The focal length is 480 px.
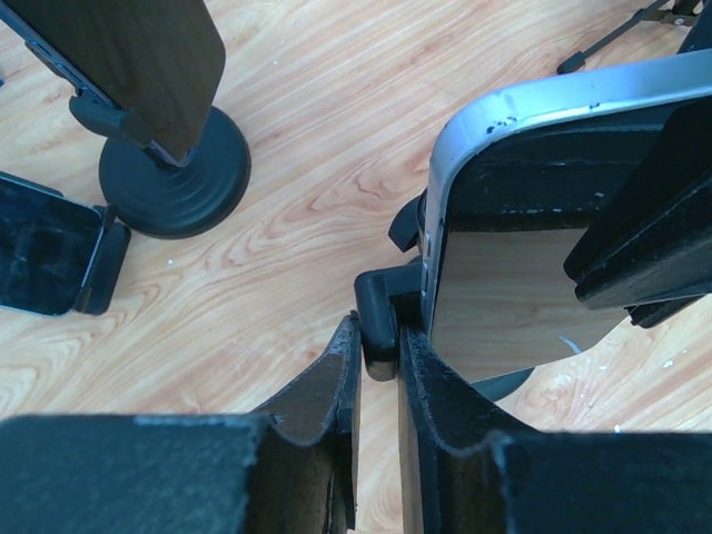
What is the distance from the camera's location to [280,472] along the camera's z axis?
43 mm

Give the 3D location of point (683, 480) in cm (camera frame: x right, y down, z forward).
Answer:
(2.2, 1.4, 3.1)

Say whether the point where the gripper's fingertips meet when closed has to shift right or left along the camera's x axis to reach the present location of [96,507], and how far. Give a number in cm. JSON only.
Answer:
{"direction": "left", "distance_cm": 2.6}

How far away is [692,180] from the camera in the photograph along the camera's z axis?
0.258 ft

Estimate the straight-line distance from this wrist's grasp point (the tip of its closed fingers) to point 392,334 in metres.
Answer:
0.028

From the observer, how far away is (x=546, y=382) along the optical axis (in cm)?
32.6

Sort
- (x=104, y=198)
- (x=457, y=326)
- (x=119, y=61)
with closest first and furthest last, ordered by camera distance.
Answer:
(x=457, y=326) → (x=119, y=61) → (x=104, y=198)

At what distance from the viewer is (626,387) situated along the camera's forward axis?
12.61 inches

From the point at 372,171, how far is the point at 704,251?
0.300 meters

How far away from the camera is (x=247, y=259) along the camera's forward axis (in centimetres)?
36.3

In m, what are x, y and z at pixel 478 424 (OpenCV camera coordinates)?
(0.019, 0.024, 0.072)

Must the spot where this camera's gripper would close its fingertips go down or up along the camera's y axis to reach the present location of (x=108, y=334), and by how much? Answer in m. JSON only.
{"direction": "down", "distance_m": 0.030}

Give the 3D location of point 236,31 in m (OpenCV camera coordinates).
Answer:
(-0.100, -0.198, 0.412)

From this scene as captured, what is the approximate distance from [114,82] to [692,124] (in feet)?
0.602

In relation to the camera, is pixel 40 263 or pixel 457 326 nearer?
pixel 457 326

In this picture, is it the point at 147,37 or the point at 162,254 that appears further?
the point at 162,254

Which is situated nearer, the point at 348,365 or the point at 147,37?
the point at 348,365

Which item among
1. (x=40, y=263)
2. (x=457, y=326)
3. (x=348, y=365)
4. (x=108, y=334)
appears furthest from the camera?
(x=108, y=334)

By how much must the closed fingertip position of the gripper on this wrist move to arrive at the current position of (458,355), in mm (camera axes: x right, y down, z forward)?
(26, 11, 11)

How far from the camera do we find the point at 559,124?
6.2 centimetres

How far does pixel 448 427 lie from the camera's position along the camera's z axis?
70mm

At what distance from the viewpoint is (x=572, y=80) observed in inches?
2.44

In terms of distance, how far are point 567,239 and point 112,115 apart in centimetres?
16.9

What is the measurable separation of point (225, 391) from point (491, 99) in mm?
318

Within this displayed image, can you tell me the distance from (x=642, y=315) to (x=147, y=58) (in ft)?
0.667

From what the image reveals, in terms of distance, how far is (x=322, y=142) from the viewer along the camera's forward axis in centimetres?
38.2

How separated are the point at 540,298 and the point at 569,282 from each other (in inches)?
0.40
